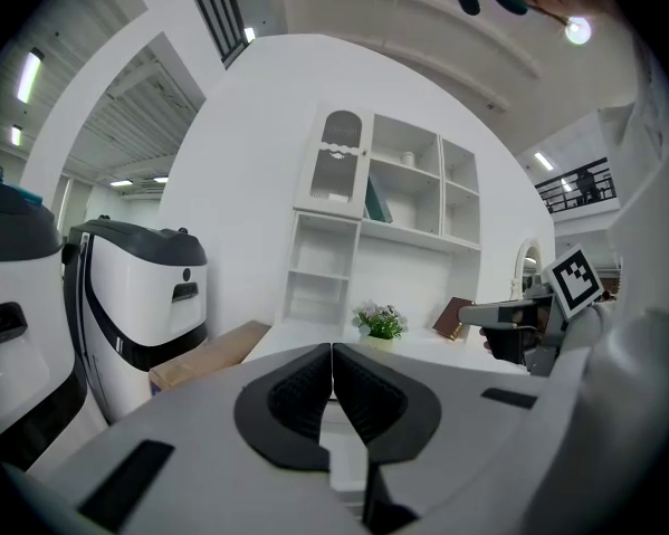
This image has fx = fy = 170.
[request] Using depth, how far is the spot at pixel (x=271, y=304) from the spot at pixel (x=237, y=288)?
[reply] 230 mm or so.
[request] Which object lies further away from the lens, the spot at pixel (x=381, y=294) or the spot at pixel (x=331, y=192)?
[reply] The spot at pixel (x=381, y=294) is farther.
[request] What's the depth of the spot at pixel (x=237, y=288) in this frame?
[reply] Approximately 902 mm.
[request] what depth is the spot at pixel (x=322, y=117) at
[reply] It's about 680 mm away.
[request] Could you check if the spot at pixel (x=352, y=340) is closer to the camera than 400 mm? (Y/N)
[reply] N
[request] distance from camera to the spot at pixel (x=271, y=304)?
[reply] About 912 mm from the camera.
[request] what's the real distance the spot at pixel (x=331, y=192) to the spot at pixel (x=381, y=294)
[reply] It's about 616 mm.
